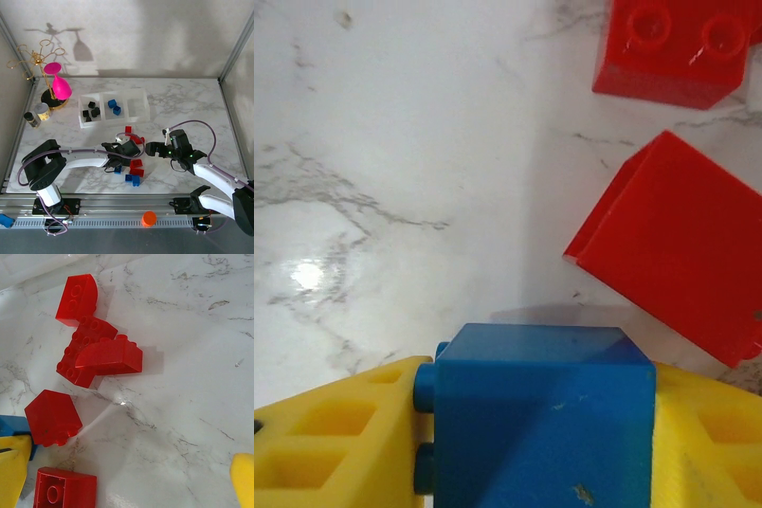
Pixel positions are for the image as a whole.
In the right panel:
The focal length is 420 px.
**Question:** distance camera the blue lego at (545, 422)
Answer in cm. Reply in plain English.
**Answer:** From the lens, the blue lego at (545, 422) is about 7.9 cm away.

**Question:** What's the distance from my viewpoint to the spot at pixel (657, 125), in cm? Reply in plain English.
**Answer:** The spot at pixel (657, 125) lies at roughly 10.9 cm from the camera.

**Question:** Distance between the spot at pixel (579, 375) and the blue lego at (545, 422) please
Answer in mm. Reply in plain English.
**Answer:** distance from the spot at pixel (579, 375) to the blue lego at (545, 422) is roughly 11 mm

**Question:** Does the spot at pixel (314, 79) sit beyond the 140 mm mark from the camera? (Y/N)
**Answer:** N

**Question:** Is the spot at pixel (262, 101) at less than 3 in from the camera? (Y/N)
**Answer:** N

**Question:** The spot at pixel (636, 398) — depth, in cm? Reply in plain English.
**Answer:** From the lens, the spot at pixel (636, 398) is about 7.8 cm away.

